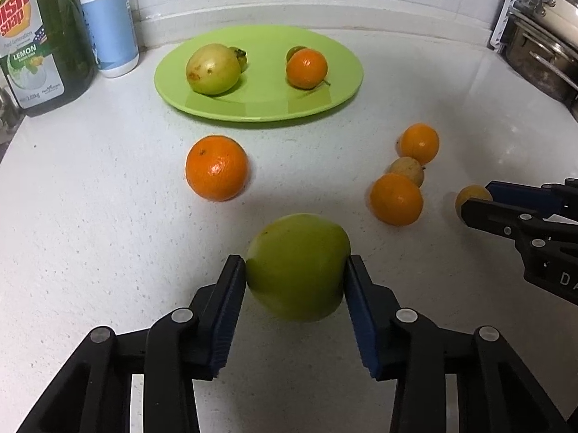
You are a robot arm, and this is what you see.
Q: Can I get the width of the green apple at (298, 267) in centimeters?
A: 4.0
